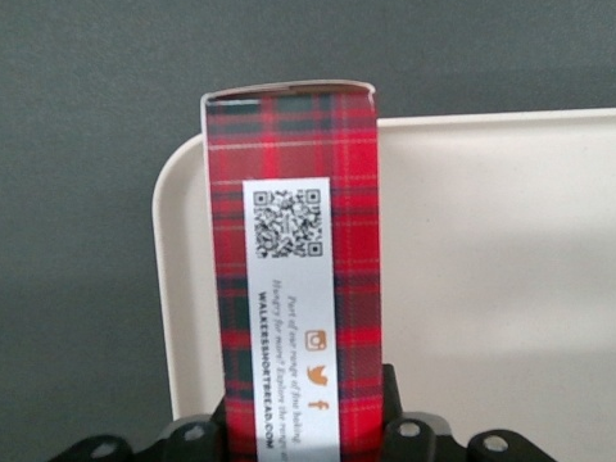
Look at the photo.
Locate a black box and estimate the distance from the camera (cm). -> There isn't a black box in this view.
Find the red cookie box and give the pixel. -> (294, 295)
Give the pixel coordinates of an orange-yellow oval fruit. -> The camera can't see the orange-yellow oval fruit from here.
